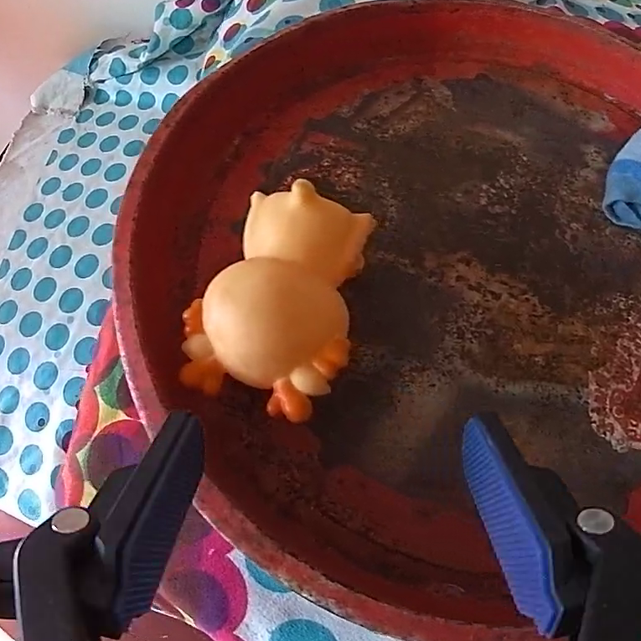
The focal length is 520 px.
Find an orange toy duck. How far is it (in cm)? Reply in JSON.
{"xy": [267, 323], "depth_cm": 16.1}
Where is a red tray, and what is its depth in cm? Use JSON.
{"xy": [467, 122], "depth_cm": 26.4}
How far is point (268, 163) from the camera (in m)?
0.254
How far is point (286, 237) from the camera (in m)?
0.176
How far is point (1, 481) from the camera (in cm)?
31.1
